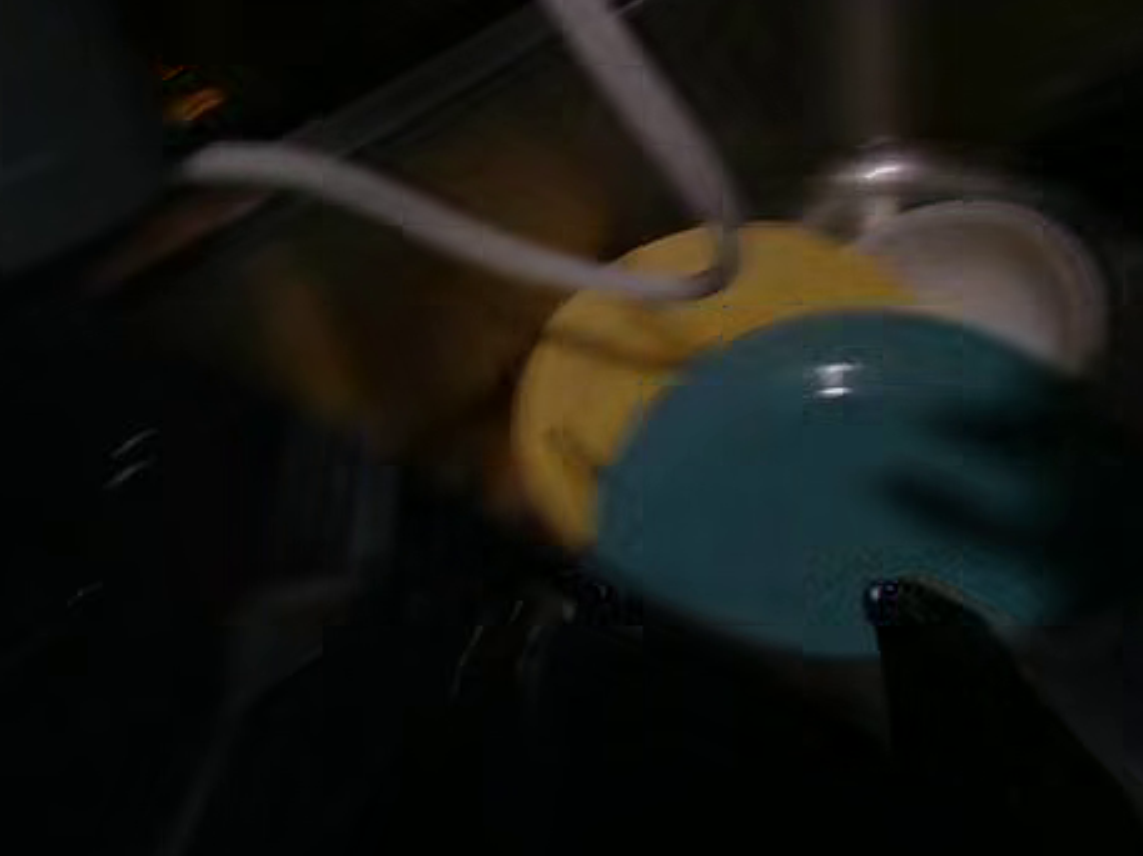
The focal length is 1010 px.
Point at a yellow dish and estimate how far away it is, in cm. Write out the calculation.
Pixel: (606, 356)
Edge pixels: (518, 465), (826, 238)
Apparent span = sqrt((826 - 518)**2 + (465 - 238)**2) = 383 px
Physical span ~ 19.6 cm
Depth = focal length * physical span / apparent span = 1010 * 19.6 / 383 = 51.7 cm
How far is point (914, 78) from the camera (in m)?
0.60
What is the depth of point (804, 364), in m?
0.44
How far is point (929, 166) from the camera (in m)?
0.62
